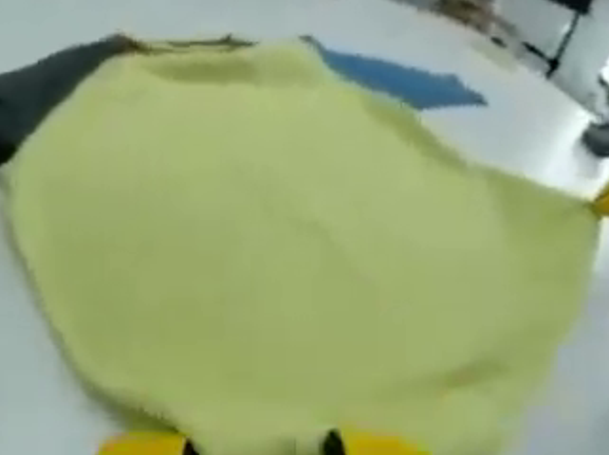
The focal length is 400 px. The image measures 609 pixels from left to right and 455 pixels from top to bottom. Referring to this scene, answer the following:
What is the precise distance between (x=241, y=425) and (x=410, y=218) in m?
0.179

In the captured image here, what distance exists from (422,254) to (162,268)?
5.92 inches

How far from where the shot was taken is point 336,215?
0.237 meters

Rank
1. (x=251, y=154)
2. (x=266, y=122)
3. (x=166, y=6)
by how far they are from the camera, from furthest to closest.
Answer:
1. (x=166, y=6)
2. (x=266, y=122)
3. (x=251, y=154)

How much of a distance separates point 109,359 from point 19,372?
0.118 ft

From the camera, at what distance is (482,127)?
0.494 m

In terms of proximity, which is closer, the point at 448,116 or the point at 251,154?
the point at 251,154

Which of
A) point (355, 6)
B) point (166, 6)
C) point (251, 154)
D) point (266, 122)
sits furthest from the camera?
point (355, 6)

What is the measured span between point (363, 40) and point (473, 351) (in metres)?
0.557

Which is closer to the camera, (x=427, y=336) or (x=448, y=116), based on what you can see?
(x=427, y=336)

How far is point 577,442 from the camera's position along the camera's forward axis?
17.5cm

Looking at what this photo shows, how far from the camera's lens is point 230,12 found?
1.677 ft

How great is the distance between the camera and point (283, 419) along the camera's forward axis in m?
0.134

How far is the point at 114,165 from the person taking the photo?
0.203 m

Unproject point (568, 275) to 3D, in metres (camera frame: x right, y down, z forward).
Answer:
(0.209, 0.033, 0.268)

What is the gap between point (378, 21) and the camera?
2.702ft

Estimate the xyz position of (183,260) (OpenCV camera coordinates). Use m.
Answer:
(-0.054, 0.015, 0.175)

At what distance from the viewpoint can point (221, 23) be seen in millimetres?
458

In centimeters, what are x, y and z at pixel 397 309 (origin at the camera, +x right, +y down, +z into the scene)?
(4.8, 4.1, 19.9)

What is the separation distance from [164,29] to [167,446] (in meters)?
0.429

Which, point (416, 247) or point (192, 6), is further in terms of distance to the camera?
point (192, 6)

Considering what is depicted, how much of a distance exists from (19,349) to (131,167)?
11.9 centimetres

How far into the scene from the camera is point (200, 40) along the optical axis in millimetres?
384
